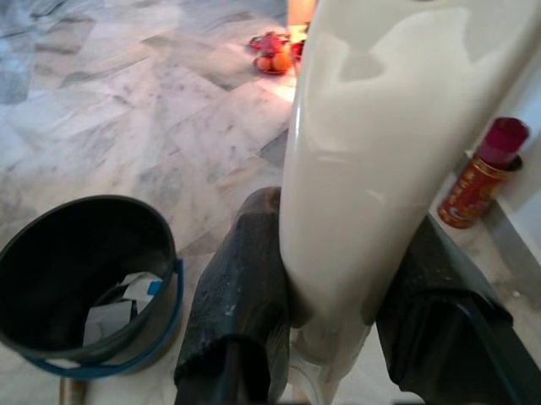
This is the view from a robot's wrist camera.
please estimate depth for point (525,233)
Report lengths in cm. 84.9 centimetres
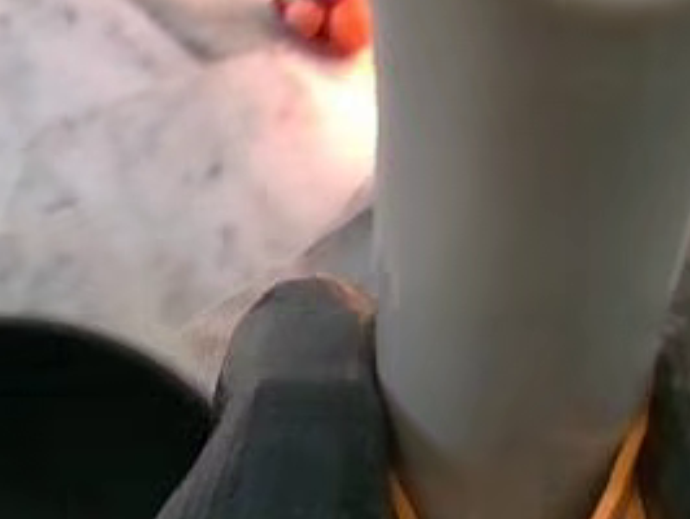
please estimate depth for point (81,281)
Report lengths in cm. 108.4 centimetres
